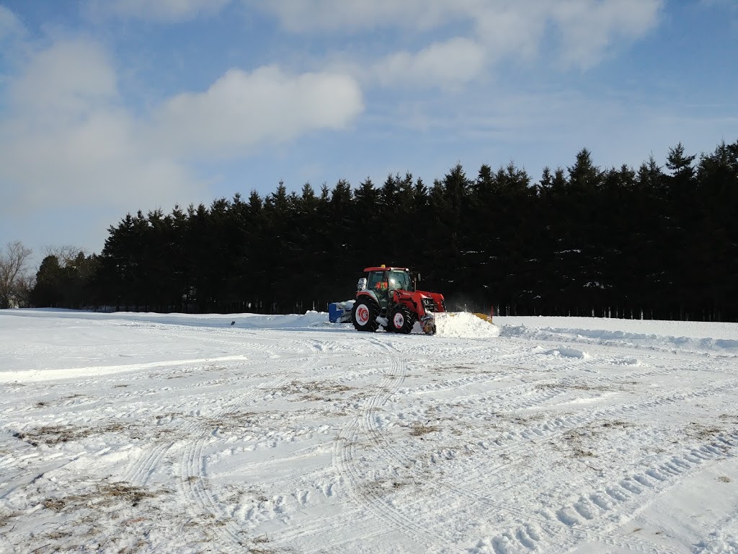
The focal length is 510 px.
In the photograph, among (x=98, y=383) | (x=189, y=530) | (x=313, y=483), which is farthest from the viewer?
(x=98, y=383)

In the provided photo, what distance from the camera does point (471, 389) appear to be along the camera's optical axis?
253 inches

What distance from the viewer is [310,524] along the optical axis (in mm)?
2717

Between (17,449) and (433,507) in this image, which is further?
(17,449)

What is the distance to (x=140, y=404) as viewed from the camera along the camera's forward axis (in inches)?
219

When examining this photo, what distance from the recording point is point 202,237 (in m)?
44.1

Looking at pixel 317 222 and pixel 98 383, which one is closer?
pixel 98 383

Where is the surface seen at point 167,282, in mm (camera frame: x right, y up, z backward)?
(-18267, -490, -45812)

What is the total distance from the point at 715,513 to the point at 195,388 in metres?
5.60

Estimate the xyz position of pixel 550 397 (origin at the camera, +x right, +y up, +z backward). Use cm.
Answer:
(215, -143, -600)

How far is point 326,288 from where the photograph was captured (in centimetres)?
3512

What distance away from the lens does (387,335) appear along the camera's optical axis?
46.2 ft

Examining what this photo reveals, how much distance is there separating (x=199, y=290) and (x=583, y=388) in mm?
41872

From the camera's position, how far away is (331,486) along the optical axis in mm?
3254

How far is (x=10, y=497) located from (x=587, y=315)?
27.5 meters

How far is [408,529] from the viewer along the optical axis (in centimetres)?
268

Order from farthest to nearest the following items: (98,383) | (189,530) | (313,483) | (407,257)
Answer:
(407,257), (98,383), (313,483), (189,530)

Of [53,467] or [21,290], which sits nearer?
[53,467]

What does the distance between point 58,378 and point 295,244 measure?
30665mm

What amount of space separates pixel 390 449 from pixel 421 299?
434 inches

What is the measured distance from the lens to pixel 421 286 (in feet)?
101

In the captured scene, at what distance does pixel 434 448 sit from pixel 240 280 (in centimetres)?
3740

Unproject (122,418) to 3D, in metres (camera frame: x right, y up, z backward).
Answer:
(-2.42, -1.38, -4.95)
